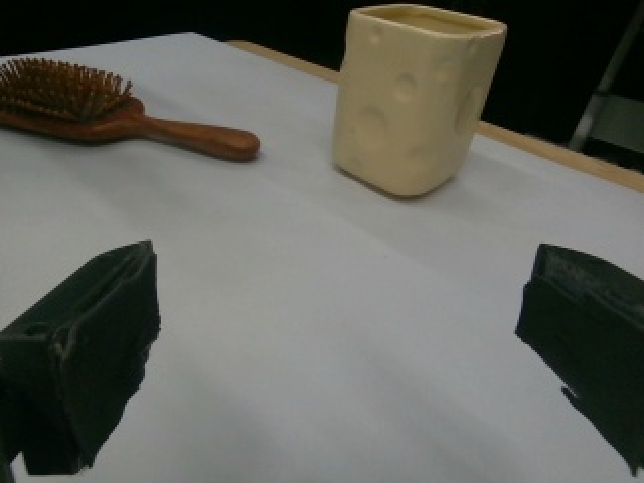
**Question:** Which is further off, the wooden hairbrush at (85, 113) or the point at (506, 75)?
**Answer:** The point at (506, 75).

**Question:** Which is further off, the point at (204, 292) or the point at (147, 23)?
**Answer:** The point at (147, 23).

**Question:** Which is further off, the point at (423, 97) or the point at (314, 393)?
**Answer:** The point at (423, 97).

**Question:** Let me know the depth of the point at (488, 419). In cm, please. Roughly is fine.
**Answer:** 18 centimeters.

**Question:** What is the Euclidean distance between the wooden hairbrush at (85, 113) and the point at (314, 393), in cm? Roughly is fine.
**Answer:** 28 centimeters.

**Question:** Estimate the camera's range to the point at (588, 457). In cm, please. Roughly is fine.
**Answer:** 17 centimeters.

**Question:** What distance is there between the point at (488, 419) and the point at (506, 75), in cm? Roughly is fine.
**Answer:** 159 centimeters.

